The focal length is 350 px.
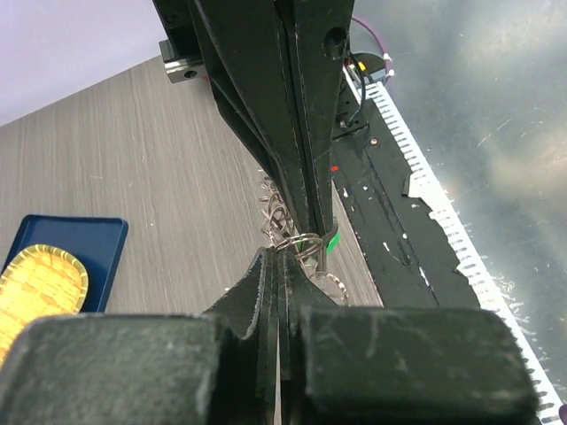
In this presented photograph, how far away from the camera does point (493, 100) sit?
1.598ft

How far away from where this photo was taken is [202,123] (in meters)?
0.606

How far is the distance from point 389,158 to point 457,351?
487 mm

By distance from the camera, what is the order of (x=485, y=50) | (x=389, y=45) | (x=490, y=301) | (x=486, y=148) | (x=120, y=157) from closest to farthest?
1. (x=490, y=301)
2. (x=486, y=148)
3. (x=485, y=50)
4. (x=389, y=45)
5. (x=120, y=157)

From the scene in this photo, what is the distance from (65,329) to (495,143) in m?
0.538

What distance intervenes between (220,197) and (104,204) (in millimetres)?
215

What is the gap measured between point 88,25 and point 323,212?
73.6 centimetres

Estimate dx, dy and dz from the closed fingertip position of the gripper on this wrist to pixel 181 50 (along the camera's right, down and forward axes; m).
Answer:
(-0.042, -0.090, 0.003)

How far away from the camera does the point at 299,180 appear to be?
0.135 meters

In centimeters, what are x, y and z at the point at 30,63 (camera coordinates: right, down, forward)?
(-50.7, -30.2, 68.7)

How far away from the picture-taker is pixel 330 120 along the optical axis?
0.406 ft

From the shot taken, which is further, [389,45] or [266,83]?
[389,45]

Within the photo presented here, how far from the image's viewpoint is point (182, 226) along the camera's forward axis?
0.538 meters

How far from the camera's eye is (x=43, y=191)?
0.641 meters

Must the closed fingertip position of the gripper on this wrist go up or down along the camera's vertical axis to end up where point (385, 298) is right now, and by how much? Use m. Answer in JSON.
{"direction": "down", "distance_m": 0.086}

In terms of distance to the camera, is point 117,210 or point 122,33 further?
point 122,33

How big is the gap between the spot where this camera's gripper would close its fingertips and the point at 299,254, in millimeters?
10

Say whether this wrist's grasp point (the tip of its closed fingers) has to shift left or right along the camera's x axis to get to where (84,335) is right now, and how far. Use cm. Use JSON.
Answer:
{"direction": "left", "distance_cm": 1.6}

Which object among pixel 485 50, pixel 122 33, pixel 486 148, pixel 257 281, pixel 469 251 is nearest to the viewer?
pixel 257 281

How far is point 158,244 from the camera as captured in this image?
537mm

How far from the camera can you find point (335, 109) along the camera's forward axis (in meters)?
0.122

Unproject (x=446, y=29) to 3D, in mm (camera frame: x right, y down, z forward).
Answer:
(260, -296, 551)

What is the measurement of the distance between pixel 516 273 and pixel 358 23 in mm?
471

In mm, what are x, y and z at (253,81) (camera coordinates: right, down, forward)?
(-10, -42, 108)

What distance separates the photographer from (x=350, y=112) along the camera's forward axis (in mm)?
529

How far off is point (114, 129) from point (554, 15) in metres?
0.749

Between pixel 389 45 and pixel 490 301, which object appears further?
pixel 389 45
